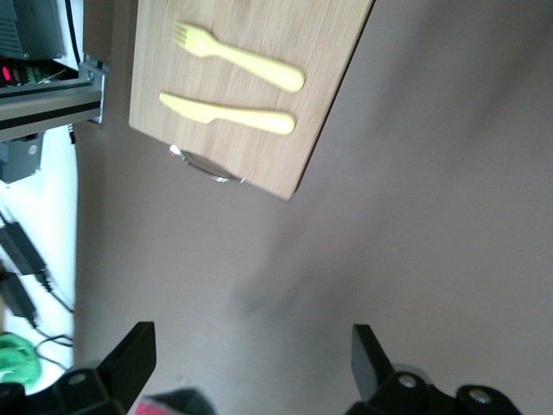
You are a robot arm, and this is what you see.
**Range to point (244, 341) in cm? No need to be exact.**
58 centimeters

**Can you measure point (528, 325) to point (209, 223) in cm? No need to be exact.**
43 centimeters

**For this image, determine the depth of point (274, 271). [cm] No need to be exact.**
49 centimeters

